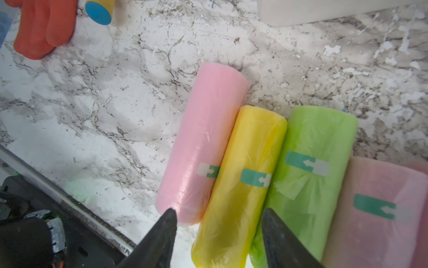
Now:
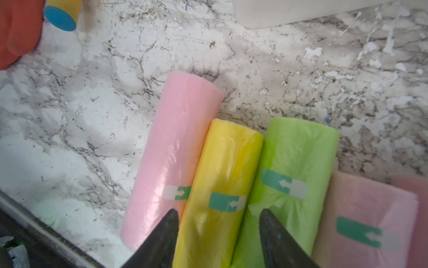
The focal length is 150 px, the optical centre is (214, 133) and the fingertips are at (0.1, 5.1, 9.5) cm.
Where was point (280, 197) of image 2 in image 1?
[303, 175]
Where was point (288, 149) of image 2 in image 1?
[312, 133]
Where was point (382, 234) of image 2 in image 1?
[396, 208]
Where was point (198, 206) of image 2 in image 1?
[230, 181]
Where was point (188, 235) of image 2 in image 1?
[220, 205]
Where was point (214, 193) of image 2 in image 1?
[246, 169]
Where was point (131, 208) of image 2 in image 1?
[166, 183]
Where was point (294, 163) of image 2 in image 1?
[318, 145]
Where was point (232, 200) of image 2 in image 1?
[261, 176]
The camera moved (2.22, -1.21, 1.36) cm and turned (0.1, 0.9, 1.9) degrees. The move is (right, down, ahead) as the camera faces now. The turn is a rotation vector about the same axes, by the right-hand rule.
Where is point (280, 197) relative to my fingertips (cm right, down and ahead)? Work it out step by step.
Same point in image 1: (303, 175)
Lens distortion: small
With the camera's turn undone = (303, 175) rotated by (-0.1, -0.9, -1.9) degrees = (301, 172)
Shift in y = 172 - 197 = -25 px
Pixels from centre = 172 - 133 = 39 px
Depth = (focal length * move down - pixels from centre * move ahead) / shift = (150 * (-1.21) - 39 * 1.36) / (-25) = (-181.5 - 53.04) / (-25) = -234.54 / (-25) = 9.4 cm
Right of the camera ≈ 4.1 cm
Down from the camera ≈ 3.7 cm
From the fingertips = (right, down, depth) - fingertips = (4.1, 3.7, 9.4) - (0.1, 5.1, 9.5) = (4.0, -1.4, -0.1) cm
Would the fingertips close on that exact spot? maybe
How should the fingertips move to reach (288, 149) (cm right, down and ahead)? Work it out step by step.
Same point in image 1: (312, 133)
Lens distortion: small
With the camera's turn undone = (312, 133) rotated by (-0.1, -0.9, -1.9) degrees = (309, 130)
Shift in x = 309 - 288 = 21 px
Pixels from centre = 309 - 214 = 95 px
Depth = (focal length * move right - pixels from centre * move ahead) / shift = (150 * 2.22 - 95 * 1.36) / 21 = (333 - 129.2) / 21 = 203.8 / 21 = 9.7 cm
Right of the camera = (x - centre x) * depth / focal length = (288 - 214) * 9.7 / 150 = 4.8 cm
Down from the camera = (y - centre y) * depth / focal length = (149 - 133) * 9.7 / 150 = 1.0 cm
From the fingertips = (right, down, depth) - fingertips = (4.8, 1.0, 9.7) - (0.1, 5.1, 9.5) = (4.7, -4.1, 0.2) cm
Would the fingertips close on that exact spot? no
